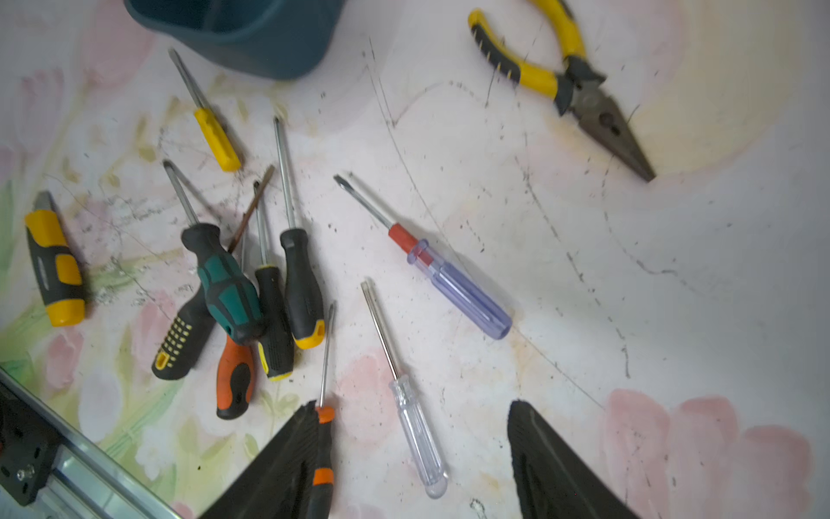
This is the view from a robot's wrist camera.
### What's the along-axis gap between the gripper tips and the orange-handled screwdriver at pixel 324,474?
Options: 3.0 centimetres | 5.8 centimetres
5.8 centimetres

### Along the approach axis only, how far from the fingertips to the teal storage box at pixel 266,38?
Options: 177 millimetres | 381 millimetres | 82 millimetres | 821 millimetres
177 millimetres

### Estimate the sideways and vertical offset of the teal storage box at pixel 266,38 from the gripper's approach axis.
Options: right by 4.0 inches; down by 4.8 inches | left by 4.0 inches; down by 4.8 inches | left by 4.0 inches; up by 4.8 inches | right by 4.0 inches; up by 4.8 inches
left by 4.0 inches; up by 4.8 inches

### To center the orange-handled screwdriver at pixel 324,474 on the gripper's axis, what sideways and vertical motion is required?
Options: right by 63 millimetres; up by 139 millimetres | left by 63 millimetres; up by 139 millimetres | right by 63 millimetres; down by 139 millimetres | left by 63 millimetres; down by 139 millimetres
left by 63 millimetres; down by 139 millimetres

